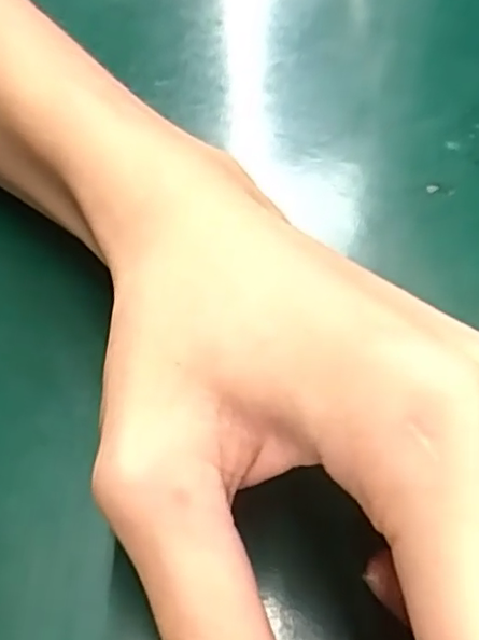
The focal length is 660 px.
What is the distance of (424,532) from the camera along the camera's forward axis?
3.97 inches

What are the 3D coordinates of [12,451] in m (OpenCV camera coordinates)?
(-0.063, 0.037, 0.178)

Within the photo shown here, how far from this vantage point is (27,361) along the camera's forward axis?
0.195 meters

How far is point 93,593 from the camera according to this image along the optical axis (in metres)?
0.154

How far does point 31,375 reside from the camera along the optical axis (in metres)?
0.191

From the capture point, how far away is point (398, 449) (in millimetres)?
104

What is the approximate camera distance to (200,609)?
0.114 meters

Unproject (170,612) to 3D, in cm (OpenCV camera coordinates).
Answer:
(-1.3, 5.2, 11.5)

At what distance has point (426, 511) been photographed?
101 millimetres

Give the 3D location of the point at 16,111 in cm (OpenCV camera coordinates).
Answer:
(-6.5, -6.0, 19.1)

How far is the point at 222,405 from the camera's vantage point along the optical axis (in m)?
0.126

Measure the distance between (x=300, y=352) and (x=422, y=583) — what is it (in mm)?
42

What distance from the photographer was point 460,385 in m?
0.105

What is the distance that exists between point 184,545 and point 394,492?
0.130ft
